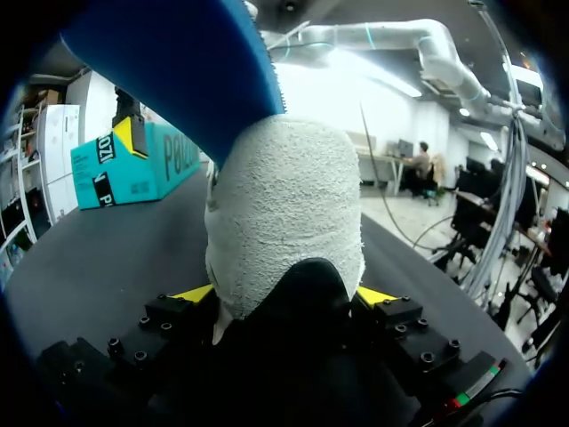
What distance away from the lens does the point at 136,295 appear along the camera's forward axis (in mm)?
111

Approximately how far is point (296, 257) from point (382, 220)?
2.48 m

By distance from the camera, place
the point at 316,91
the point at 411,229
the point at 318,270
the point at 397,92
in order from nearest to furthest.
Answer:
the point at 318,270, the point at 411,229, the point at 316,91, the point at 397,92

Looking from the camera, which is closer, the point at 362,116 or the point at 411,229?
the point at 411,229

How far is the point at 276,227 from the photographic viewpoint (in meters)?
0.06

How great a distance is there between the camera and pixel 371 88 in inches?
115.24

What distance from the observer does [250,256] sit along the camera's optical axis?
0.07 meters

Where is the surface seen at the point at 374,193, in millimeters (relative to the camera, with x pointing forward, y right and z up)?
(3290, 1708, 475)

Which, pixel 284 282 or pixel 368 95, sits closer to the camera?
pixel 284 282

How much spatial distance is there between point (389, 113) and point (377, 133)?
26.24 inches

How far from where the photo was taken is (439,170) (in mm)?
2762

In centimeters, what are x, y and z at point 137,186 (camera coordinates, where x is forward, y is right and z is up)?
(28.9, -29.8, 6.4)

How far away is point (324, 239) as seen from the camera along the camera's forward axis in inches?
2.47

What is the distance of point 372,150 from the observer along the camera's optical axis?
350.5cm

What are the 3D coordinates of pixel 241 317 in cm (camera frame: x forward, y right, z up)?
(6.7, -1.8, -4.0)

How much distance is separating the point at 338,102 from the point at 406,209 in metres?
2.28

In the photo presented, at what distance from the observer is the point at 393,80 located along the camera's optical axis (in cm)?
267.7

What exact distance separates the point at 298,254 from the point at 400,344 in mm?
51

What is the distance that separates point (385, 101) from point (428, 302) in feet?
14.77

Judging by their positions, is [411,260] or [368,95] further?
[368,95]

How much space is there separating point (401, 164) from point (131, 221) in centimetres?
419.6

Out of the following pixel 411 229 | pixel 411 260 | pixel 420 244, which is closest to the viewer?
pixel 411 260

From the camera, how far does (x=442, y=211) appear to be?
2723mm
